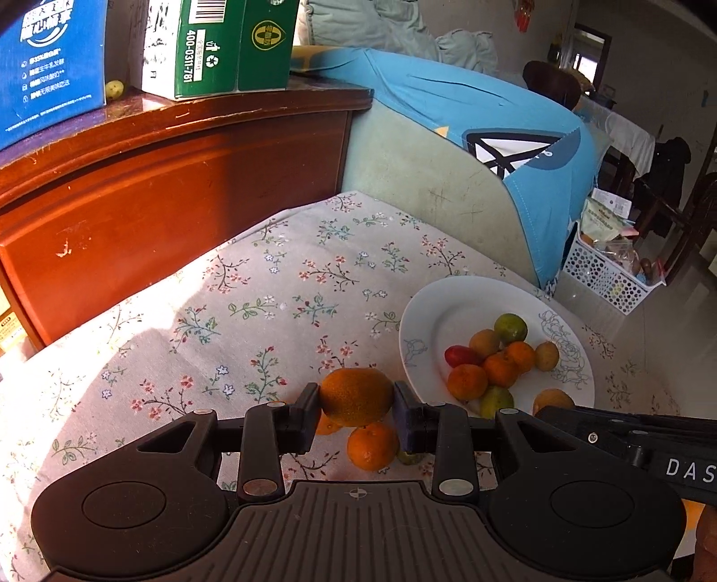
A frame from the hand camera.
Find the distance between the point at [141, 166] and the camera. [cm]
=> around 22.4 centimeters
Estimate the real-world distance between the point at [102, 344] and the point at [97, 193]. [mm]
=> around 131 millimeters
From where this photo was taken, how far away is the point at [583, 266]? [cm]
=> around 104.4 centimeters
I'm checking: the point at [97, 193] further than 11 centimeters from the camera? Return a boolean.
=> true
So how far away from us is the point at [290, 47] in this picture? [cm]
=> around 23.9 centimeters
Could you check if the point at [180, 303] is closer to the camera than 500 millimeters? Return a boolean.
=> true
